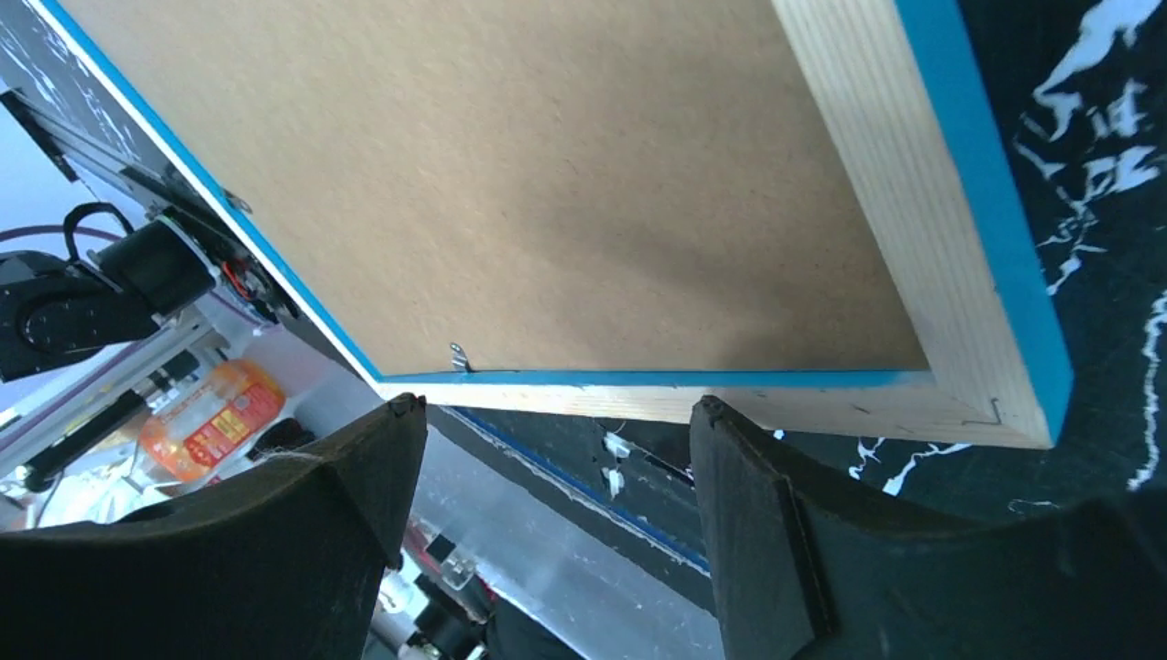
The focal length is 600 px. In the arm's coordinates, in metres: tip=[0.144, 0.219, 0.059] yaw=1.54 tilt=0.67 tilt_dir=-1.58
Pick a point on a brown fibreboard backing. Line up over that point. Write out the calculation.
Brown fibreboard backing: at (537, 178)
Where the gripper would land: (639, 314)
Offset right in the image ≈ -0.033 m
Offset up in the image ≈ 0.032 m
Image right, in the arm's axes = (cos(yaw), sin(yaw)) = (cos(1.54), sin(1.54)) = (0.031, 1.000)
Image up, in the arm's axes = (-sin(yaw), cos(yaw)) = (-1.000, 0.031)
Move = offset right · image right + offset up · image up = -0.033 · (0.031, 1.000) + 0.032 · (-1.000, 0.031) = (-0.033, -0.032) m
New position = tip + move = (0.144, 0.219) + (-0.033, -0.032) = (0.111, 0.187) m
Distance to move = √((-0.033)² + (-0.032)²) = 0.046 m
Already lined up (within 0.02 m)? 0.046 ≥ 0.02, so no
